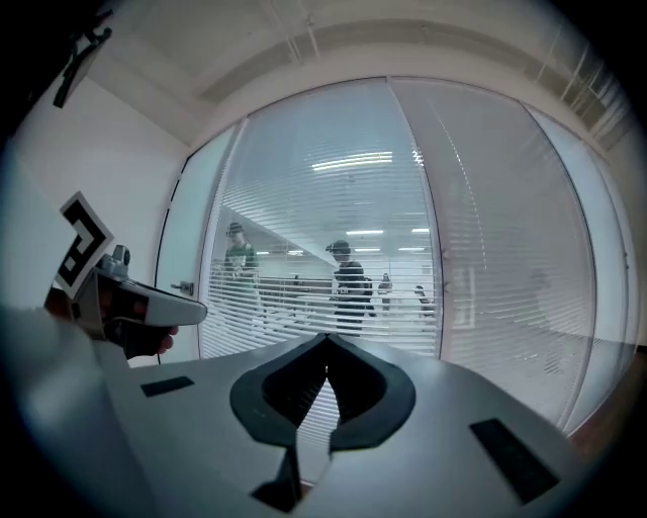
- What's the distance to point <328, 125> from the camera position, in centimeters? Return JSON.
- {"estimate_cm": 60.2}
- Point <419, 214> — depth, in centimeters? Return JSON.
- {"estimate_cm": 42.3}
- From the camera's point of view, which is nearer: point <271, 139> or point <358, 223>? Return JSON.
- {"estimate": "point <358, 223>"}
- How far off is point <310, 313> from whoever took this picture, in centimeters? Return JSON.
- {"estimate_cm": 47.0}
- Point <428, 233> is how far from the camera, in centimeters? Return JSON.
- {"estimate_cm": 40.6}
